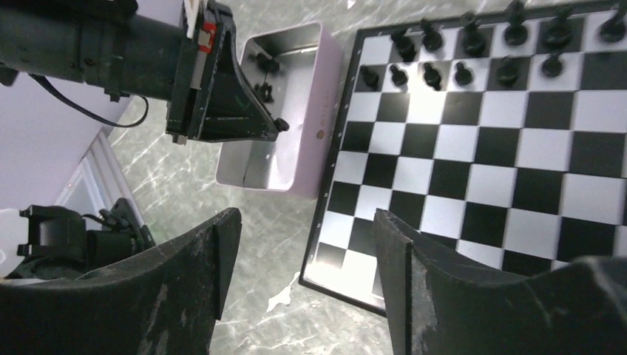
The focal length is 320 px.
From where this photo was taken, how far away is the surface at column 128, row 132? Answer in mm.
Answer: It's about 598 mm away.
If I drew a straight line from the surface at column 452, row 87 to the surface at column 63, row 232, how long would it be? Answer in mm.
Answer: Close to 470 mm.
How much farther from the camera is the surface at column 291, row 168 than the surface at column 452, row 87? Answer in mm.
Answer: 90 mm more distance.
What's the as-the-crow-flies distance from the surface at column 296, row 208 to the surface at column 230, row 120? Answer in mm.
Answer: Approximately 131 mm.
Distance from camera to the surface at column 296, row 208 minus distance to the surface at column 398, row 95: what is it? Answer in mm.
Answer: 52 mm.
Compare the depth of the surface at column 230, row 120 and the surface at column 63, row 232; which is closer to the camera?
Answer: The surface at column 230, row 120 sits closer.
